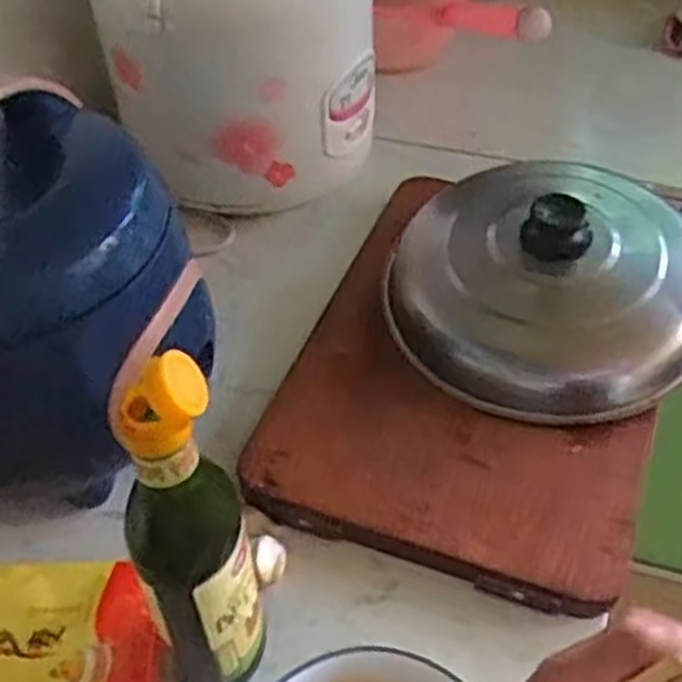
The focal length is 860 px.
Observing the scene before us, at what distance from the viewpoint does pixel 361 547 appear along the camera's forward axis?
0.600m

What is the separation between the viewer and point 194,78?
725mm

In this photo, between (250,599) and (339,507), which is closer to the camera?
(250,599)

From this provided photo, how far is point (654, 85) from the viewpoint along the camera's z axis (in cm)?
114.1

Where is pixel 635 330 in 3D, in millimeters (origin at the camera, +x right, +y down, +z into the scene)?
(221, -8, 637)

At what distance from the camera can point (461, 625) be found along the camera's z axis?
0.562 meters

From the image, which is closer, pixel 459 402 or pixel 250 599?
pixel 250 599

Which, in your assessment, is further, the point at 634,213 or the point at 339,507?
the point at 634,213

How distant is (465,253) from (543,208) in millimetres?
72

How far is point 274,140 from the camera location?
782 millimetres

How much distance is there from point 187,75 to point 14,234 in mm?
262

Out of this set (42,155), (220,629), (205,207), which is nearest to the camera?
(220,629)

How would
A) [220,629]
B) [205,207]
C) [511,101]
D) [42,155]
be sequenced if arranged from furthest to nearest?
[511,101], [205,207], [42,155], [220,629]

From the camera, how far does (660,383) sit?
0.638 metres

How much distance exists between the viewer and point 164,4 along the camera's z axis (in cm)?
69.7

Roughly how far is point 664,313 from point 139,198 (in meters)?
0.394

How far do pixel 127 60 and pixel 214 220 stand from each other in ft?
0.540

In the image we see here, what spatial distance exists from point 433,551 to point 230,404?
7.83 inches

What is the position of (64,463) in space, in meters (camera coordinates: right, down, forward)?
(-0.184, 0.081, 0.584)

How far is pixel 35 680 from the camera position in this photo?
21.47 inches

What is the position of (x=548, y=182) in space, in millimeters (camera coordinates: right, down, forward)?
(184, -140, 751)

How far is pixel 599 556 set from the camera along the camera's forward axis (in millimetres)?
572

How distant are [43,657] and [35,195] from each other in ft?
0.952
